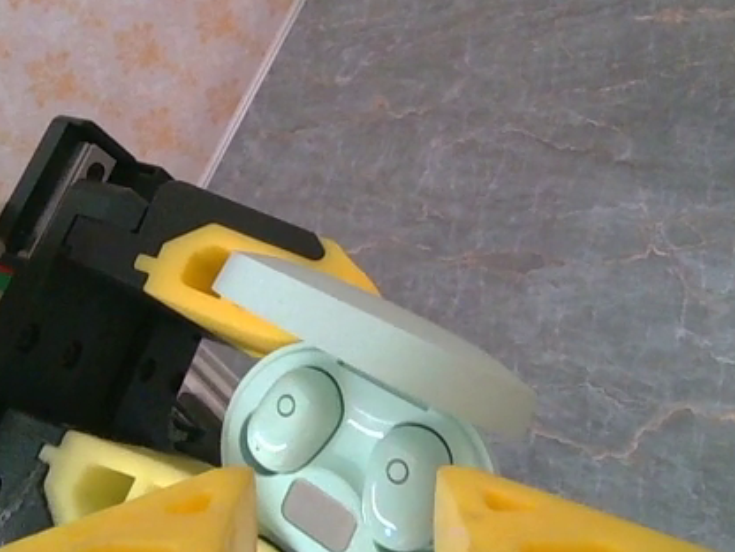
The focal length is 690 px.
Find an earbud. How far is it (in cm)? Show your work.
Location: (295, 416)
Edge pixels: (254, 460), (333, 381)
Apparent size = √((333 - 254)² + (460 - 381)²) = 112 px
Real size ≈ 2.2 cm
Depth = focal length · real size / apparent size = 690 · 2.2 / 112 = 13.6 cm
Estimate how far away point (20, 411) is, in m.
0.142
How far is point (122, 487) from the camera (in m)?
0.139
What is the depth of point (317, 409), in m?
0.133
